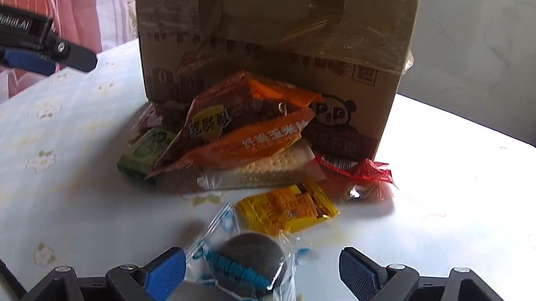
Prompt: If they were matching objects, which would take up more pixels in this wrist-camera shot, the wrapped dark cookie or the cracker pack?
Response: the wrapped dark cookie

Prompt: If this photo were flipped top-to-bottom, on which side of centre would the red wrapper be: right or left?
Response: right

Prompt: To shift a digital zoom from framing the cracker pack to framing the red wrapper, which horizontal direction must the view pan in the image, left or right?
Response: right

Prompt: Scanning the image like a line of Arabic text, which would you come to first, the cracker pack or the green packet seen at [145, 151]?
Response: the cracker pack

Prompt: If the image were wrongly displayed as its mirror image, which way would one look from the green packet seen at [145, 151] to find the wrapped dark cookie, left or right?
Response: left

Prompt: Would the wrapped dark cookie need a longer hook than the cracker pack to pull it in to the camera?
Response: no

